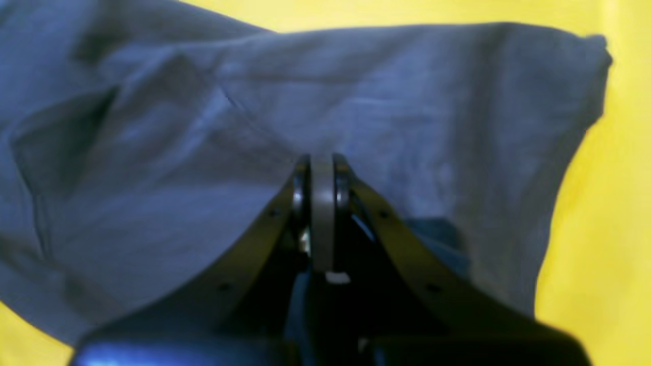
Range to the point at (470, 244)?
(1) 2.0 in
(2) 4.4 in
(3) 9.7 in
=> 2
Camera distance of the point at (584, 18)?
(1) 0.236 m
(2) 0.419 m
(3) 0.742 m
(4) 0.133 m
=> 4
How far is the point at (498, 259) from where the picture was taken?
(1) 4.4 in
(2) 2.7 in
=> 1
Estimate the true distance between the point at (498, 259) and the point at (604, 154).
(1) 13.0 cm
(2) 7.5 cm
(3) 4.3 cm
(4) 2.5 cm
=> 2
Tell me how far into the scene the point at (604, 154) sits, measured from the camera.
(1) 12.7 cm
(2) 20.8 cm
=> 1
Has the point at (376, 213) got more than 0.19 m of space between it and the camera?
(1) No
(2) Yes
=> 1
